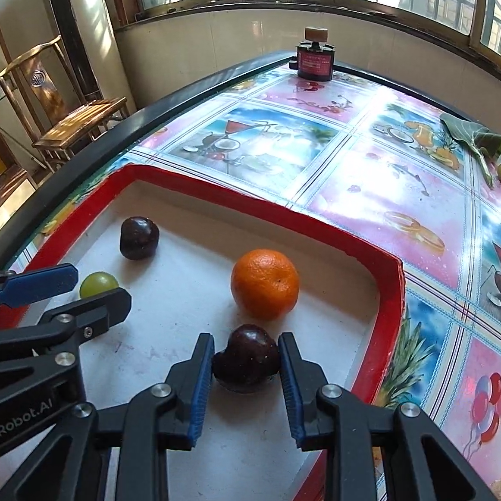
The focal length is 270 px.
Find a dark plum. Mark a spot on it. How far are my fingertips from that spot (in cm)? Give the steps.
Where the fingertips would meet: pixel (246, 348), depth ≈ 12.9 cm
Dark plum: pixel (247, 357), depth ≈ 10.2 cm
Ahead = object depth - fingertip depth = 10.2 - 12.9 = -2.7 cm
Right of the fingertips ≈ 0.0 cm
Down from the fingertips ≈ -0.4 cm
Total distance = √(ahead² + right² + down²) = √((-2.7)² + 0.0² + (-0.4)²) = 2.7 cm
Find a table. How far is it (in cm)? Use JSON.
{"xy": [384, 185], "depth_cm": 18.6}
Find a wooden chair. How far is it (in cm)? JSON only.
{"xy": [75, 108], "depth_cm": 104.8}
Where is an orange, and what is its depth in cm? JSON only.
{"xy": [264, 283], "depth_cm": 11.5}
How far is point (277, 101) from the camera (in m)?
0.268
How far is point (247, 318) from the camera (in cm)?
13.6
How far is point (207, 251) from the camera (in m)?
0.158
